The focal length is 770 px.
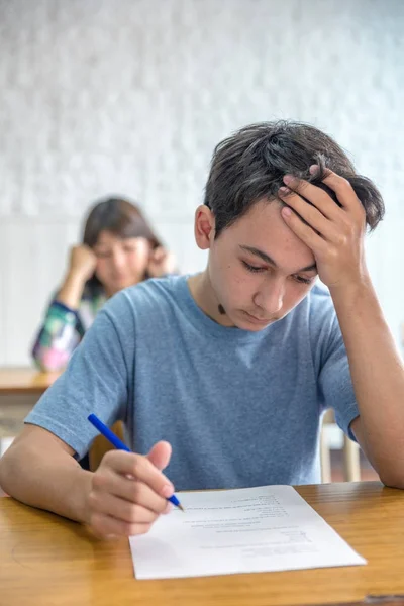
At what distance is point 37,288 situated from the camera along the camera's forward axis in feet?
13.6

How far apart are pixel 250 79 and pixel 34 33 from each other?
118cm

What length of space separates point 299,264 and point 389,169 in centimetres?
333

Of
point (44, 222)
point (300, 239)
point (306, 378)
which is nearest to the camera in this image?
point (300, 239)

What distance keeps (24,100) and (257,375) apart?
3219 mm

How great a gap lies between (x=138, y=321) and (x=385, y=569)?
67 centimetres

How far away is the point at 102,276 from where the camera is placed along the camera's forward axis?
3.17m

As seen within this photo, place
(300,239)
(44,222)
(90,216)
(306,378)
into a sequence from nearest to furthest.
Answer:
(300,239) → (306,378) → (90,216) → (44,222)

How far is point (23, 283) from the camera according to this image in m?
4.11

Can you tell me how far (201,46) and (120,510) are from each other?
375cm

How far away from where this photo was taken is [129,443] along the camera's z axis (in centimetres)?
138

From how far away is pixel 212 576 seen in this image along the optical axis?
0.77 meters

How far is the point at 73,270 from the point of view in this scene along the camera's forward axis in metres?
3.11

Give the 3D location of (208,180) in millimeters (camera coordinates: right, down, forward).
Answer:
(11, -208, 1310)

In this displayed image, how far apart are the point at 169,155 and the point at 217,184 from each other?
3029mm

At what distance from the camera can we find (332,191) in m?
1.16

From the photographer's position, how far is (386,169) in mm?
4262

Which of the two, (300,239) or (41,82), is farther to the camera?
(41,82)

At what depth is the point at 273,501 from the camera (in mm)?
1023

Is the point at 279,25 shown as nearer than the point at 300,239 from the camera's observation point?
No

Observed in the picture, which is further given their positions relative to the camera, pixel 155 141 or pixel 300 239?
pixel 155 141

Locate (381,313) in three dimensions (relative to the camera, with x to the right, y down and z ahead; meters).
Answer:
(0.27, 0.02, 1.18)

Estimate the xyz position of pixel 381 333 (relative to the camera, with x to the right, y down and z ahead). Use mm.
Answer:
(271, 46, 1167)
